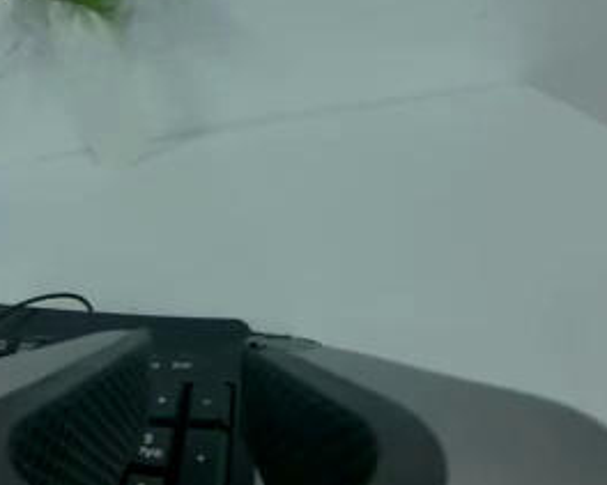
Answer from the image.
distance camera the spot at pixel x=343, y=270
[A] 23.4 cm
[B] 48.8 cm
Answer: [A] 23.4 cm
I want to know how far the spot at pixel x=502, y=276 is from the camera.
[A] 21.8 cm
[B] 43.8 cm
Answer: [A] 21.8 cm
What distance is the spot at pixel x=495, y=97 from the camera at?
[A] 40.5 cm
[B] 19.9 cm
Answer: [A] 40.5 cm
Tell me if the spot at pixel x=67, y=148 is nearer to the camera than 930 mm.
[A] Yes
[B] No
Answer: [A] Yes
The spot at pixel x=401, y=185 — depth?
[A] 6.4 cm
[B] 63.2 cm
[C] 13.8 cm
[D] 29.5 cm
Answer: [D] 29.5 cm
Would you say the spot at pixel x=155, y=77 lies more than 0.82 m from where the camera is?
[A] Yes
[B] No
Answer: [B] No
